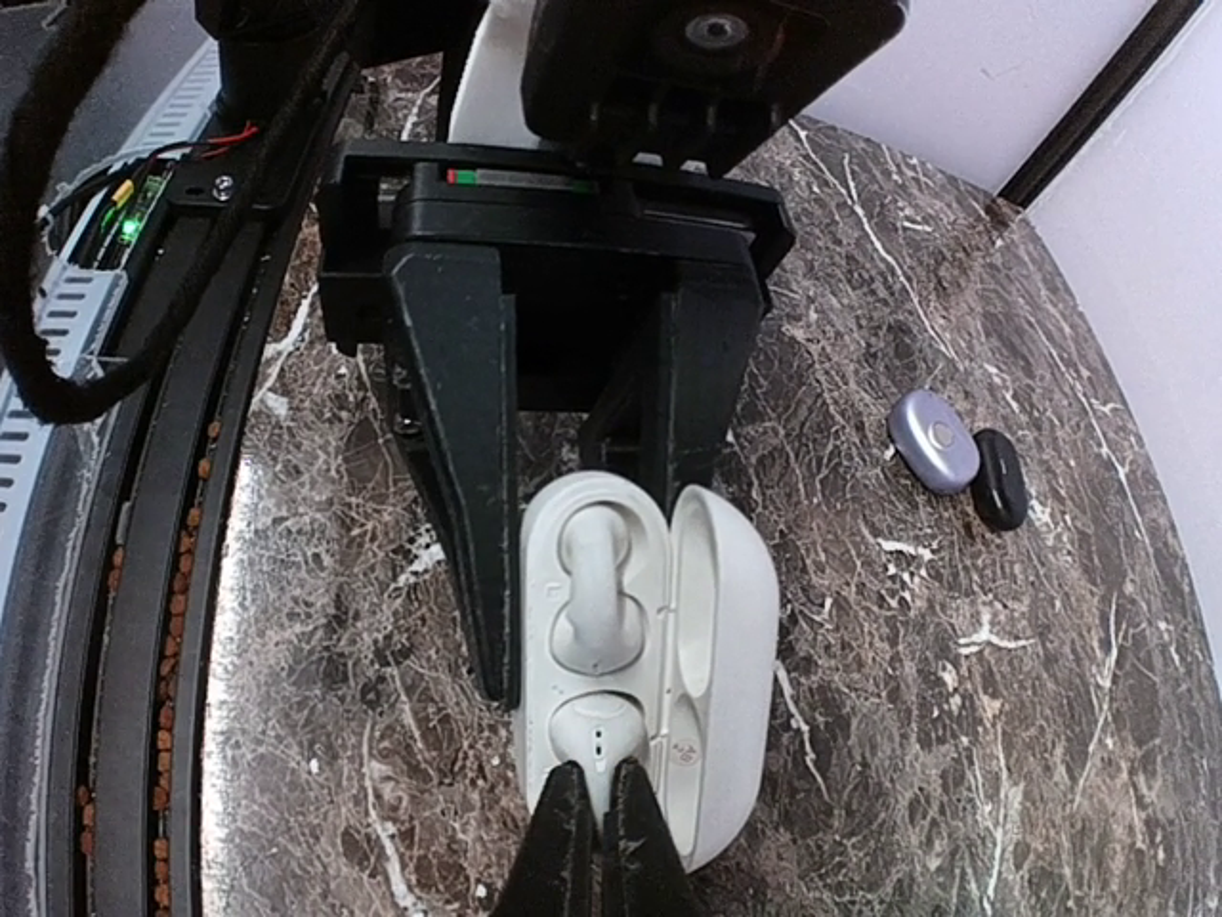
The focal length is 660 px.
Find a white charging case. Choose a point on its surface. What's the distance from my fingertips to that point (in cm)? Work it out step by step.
Where the fingertips would meet: pixel (595, 792), depth ~ 9.4 cm
White charging case: pixel (697, 574), depth ~ 9.6 cm
Forward = object depth - fingertip depth = 9.6 - 9.4 = 0.2 cm
Right of the fingertips ~ 1.5 cm
Down from the fingertips ~ -3.5 cm
Straight-line distance = sqrt(forward**2 + right**2 + down**2) = sqrt(0.2**2 + 1.5**2 + (-3.5)**2) = 3.8 cm
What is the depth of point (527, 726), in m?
0.10
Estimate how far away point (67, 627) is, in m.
0.18
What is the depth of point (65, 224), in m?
0.26
